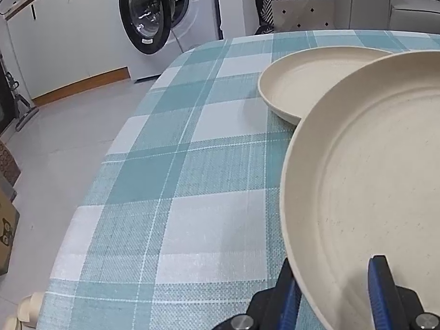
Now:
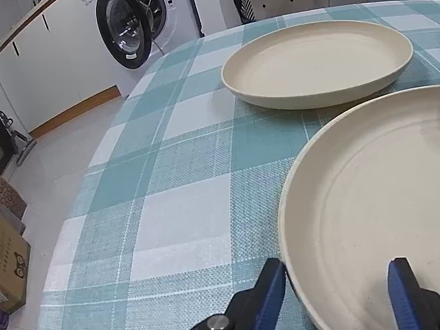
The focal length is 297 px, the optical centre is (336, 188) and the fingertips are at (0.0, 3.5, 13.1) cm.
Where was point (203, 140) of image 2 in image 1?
[235, 150]
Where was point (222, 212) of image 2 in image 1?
[256, 228]
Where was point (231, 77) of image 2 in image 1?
[266, 89]
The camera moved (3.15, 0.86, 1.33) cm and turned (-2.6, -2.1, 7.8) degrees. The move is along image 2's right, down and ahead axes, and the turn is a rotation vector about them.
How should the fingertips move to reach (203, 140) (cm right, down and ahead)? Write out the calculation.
Match in image 1: (235, 150)
Lens distortion: too large to triangulate
Depth ≈ 24.0 cm
Right of the camera ≈ -11.8 cm
Down from the camera ≈ -4.2 cm
Offset = (right, down, depth) − fingertips = (-11.8, -4.2, 24.0) − (0.0, 3.5, 13.1) = (-11.8, -7.7, 10.9) cm
Would closing now pinch that exact spot? no
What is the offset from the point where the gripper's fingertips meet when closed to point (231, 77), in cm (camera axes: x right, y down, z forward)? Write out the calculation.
Match in image 1: (266, 89)
Lens distortion: too large to triangulate
Depth ≈ 27.6 cm
Right of the camera ≈ -10.9 cm
Down from the camera ≈ -11.4 cm
Offset = (right, down, depth) − fingertips = (-10.9, -11.4, 27.6) − (0.0, 3.5, 13.1) = (-10.9, -14.9, 14.5) cm
Would closing now pinch that exact spot? no
